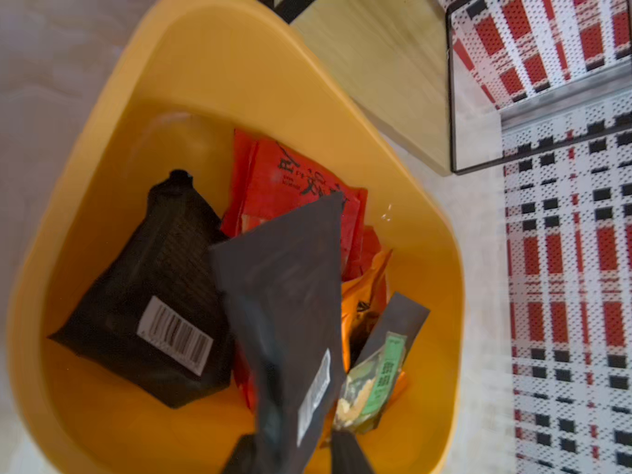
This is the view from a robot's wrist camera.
[INFO] the green label near (395, 341) along-axis offset from the gripper tips: 9.2 centimeters.
[INFO] side shift to align with the green label near (395, 341): Right 6.4 centimeters.
